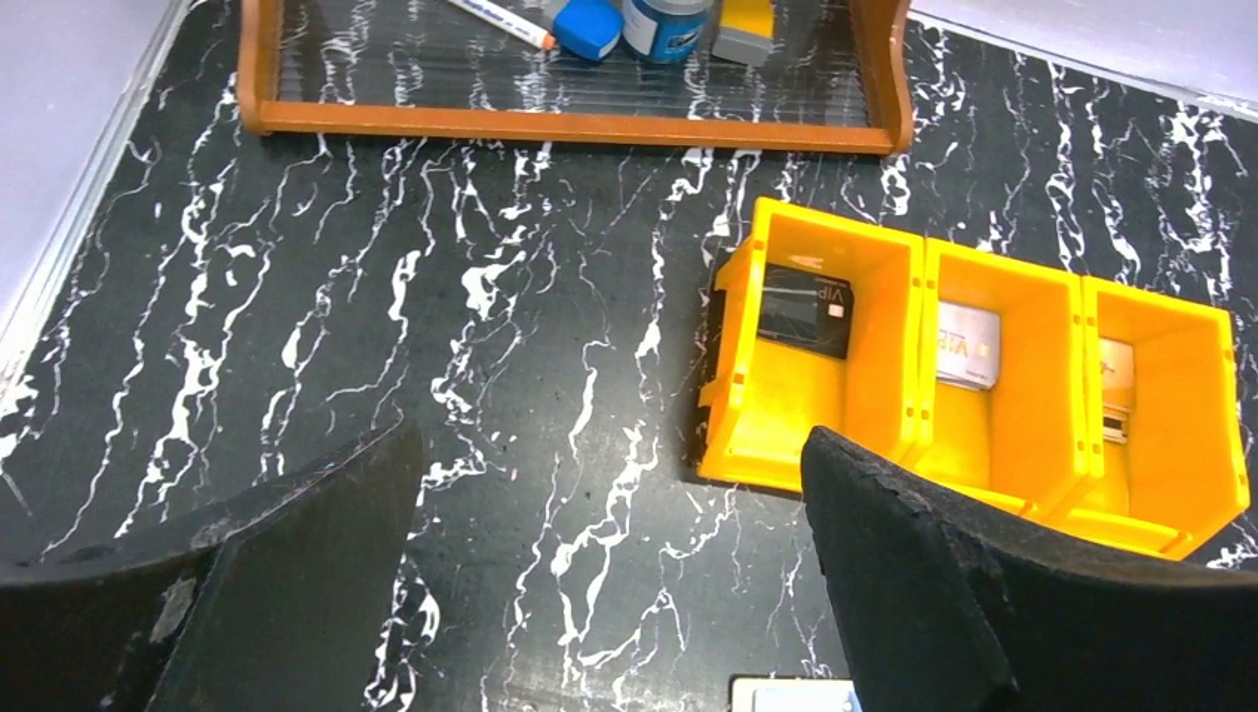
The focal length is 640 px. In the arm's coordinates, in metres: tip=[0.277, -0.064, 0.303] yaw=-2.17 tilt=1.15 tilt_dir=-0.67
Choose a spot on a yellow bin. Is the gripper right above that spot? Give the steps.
Yellow bin: at (784, 389)
Where the gripper would land: (537, 501)
Offset right in the image ≈ 0.174 m
Offset up in the image ≈ 0.082 m
Image right, in the arm's axes = (cos(yaw), sin(yaw)) = (cos(-2.17), sin(-2.17)) = (-0.564, -0.826)
Image up, in the arm's axes = (-sin(yaw), cos(yaw)) = (0.826, -0.564)
Move = offset right × image right + offset up × image up = 0.174 × (-0.564, -0.826) + 0.082 × (0.826, -0.564) = (-0.030, -0.190) m
Goal = tip + move = (0.277, -0.064) + (-0.030, -0.190) = (0.247, -0.254) m
Length of the move = √((-0.030)² + (-0.190)²) = 0.192 m
Lined up (within 0.02 m)? 0.192 ≥ 0.02, so no
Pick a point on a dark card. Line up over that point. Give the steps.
Dark card: at (806, 303)
Where the gripper would land: (537, 501)
Offset right in the image ≈ 0.193 m
Offset up in the image ≈ 0.147 m
Image right, in the arm's axes = (cos(yaw), sin(yaw)) = (cos(-2.17), sin(-2.17)) = (-0.564, -0.826)
Image up, in the arm's axes = (-sin(yaw), cos(yaw)) = (0.826, -0.564)
Move = offset right × image right + offset up × image up = 0.193 × (-0.564, -0.826) + 0.147 × (0.826, -0.564) = (0.013, -0.242) m
Goal = tip + move = (0.277, -0.064) + (0.013, -0.242) = (0.290, -0.306) m
Length of the move = √(0.013² + (-0.242)²) = 0.242 m
Lined up to begin with (within 0.02 m)? 0.242 ≥ 0.02, so no
